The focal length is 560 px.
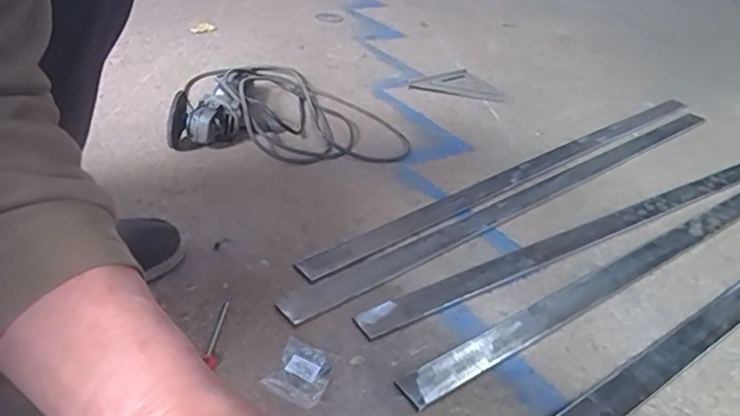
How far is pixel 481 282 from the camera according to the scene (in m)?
0.720

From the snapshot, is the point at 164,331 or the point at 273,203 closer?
the point at 164,331

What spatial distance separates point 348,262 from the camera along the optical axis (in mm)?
726

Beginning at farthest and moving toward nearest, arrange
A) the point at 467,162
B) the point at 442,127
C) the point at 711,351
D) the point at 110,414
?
the point at 442,127
the point at 467,162
the point at 711,351
the point at 110,414

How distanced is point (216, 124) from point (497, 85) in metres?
0.696

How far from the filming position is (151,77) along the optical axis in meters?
1.185

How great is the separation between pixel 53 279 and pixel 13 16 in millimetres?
135

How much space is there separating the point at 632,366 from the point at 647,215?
357 millimetres

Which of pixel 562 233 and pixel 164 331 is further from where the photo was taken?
pixel 562 233

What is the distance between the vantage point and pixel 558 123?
4.006 feet

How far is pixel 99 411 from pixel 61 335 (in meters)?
0.040

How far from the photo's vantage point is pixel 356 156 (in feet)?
3.182

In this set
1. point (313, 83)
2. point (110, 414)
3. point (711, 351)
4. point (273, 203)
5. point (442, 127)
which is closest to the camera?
point (110, 414)

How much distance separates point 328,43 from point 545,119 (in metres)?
0.623

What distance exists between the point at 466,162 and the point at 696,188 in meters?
0.411

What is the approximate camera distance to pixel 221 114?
3.087 feet

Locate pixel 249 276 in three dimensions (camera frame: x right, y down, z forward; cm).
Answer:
(-14.9, 8.4, 69.7)

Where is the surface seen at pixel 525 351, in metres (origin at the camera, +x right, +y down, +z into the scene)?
(0.175, 0.161, 0.632)

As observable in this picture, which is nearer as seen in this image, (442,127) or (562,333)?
(562,333)

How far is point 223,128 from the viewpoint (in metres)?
0.952

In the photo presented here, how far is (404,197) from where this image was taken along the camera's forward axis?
89.4cm

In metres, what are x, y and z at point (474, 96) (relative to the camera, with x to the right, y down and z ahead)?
(0.234, -0.250, 1.271)

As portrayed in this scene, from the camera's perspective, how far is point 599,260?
0.794m
